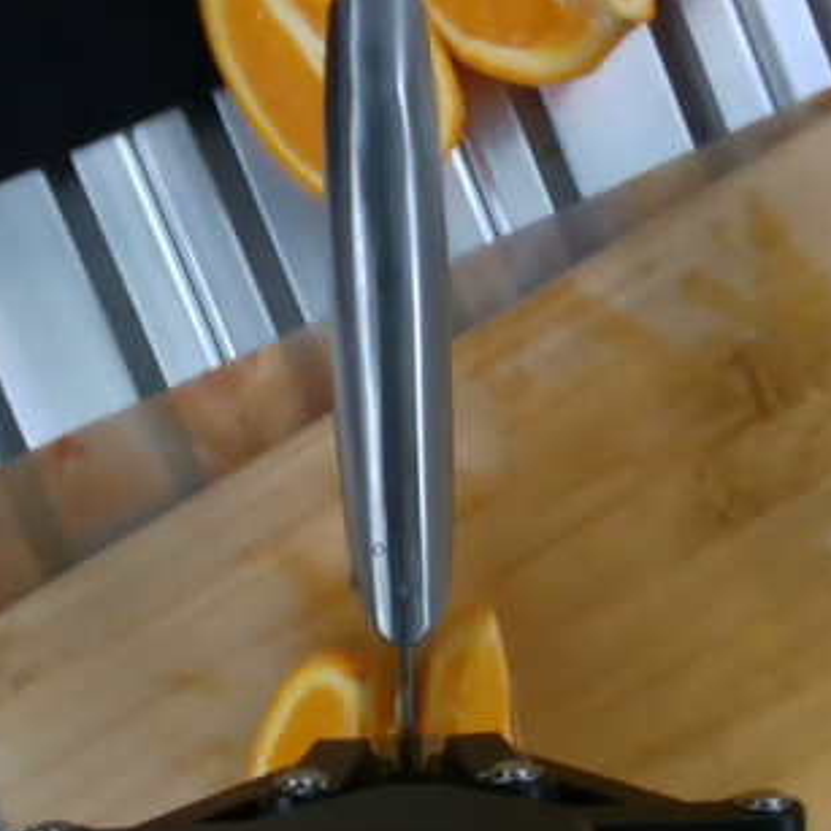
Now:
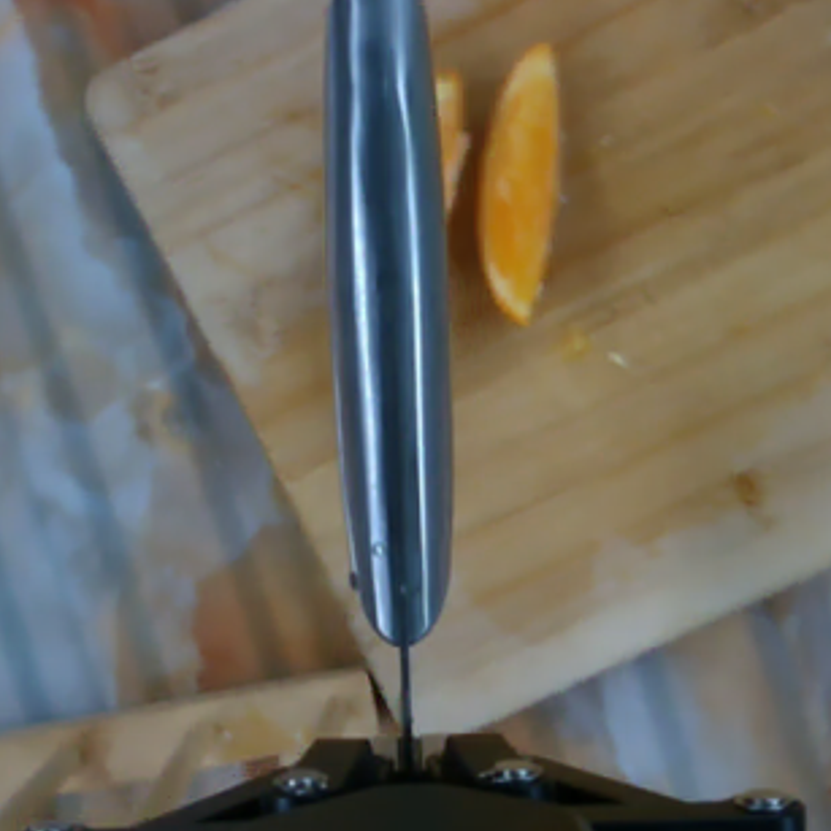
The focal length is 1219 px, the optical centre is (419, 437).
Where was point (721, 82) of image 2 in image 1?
[701, 600]
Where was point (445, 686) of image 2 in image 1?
out of view
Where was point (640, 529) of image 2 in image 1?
out of view
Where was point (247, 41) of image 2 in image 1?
[119, 600]
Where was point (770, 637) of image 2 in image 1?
out of view
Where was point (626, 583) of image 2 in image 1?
out of view
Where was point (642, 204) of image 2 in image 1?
[620, 752]
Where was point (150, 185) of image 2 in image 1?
[13, 783]
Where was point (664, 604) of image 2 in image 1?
out of view
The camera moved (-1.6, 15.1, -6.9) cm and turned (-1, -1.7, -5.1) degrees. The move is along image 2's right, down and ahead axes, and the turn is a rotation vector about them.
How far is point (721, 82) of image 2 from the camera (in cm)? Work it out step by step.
In image 1: (701, 600)
Lens distortion: small
Without the rotation = (701, 600) rotated by (1, 1.7, 5.1) degrees = (724, 606)
Parallax in y = 606 − 82 = 524 px
Pixels from centre = 606 − 437 = 169 px
Depth = (focal length × move down − pixels from centre × move ahead) ÷ parallax = (1219 × 15.1 − 169 × (-6.9)) ÷ 524 = (18406.9 − (-1166.1)) ÷ 524 = 19573 ÷ 524 = 37.4 cm
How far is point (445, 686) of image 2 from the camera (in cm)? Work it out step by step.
In image 1: out of view, so can't triangulate
Estimated depth ≈ 39.0 cm
